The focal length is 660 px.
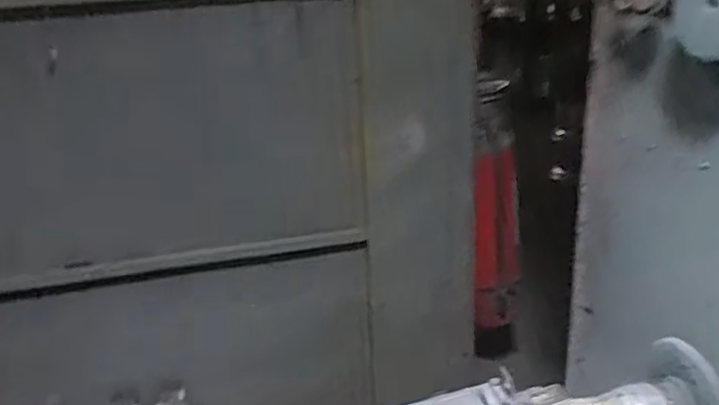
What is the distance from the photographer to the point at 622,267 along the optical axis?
0.970 m

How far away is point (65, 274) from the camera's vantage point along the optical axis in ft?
4.531

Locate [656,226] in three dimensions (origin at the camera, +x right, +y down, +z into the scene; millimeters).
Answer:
(403, 33, 902)

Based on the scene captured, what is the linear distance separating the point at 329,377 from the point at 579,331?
979 millimetres

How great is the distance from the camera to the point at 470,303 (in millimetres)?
1850

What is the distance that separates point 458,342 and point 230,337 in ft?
2.109

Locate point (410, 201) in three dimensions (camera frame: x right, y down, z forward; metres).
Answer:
(0.132, -0.004, 1.718)

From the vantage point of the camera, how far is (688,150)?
81.9 cm

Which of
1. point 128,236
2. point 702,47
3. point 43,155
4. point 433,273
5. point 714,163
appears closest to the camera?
point 702,47

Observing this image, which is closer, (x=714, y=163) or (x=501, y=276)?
(x=714, y=163)

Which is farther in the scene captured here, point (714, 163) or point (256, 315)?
point (256, 315)

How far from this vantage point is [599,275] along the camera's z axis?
40.04 inches

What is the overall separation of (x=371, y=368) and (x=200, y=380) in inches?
19.56

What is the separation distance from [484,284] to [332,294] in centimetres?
41.7

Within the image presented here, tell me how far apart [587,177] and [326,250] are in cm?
72.9

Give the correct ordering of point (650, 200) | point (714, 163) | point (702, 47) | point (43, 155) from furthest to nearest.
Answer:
point (43, 155), point (650, 200), point (714, 163), point (702, 47)

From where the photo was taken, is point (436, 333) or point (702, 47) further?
point (436, 333)

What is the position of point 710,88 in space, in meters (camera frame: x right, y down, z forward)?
(0.397, -0.129, 0.750)

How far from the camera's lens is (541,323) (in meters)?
1.820

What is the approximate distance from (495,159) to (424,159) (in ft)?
0.578

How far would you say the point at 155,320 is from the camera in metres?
1.638

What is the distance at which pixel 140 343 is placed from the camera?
1.638m

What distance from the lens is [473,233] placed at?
5.795 ft
